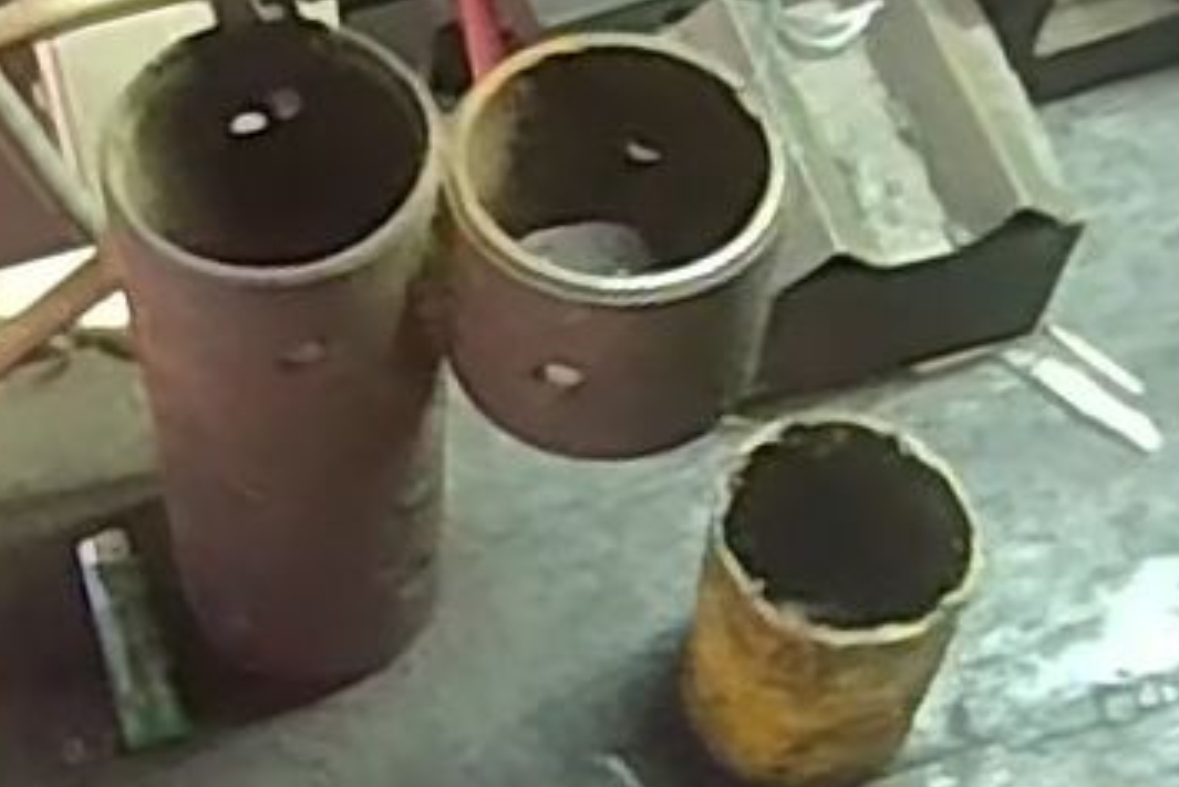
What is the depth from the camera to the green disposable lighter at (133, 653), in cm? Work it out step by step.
Edge pixels: (101, 529), (161, 748)
True size across the view ≈ 7.8 cm
Size in the image = √((161 − 101)² + (748 − 529)²) = 227 px
Focal length ≈ 2140 px
Depth = focal length × true size / size in the image = 2140 × 7.8 / 227 = 73.5 cm
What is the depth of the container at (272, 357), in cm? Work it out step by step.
Edge pixels: (284, 14), (280, 700)
True size across the view ≈ 20.5 cm
Size in the image = √((284 − 280)² + (700 − 14)²) = 686 px
Depth = focal length × true size / size in the image = 2140 × 20.5 / 686 = 64.0 cm
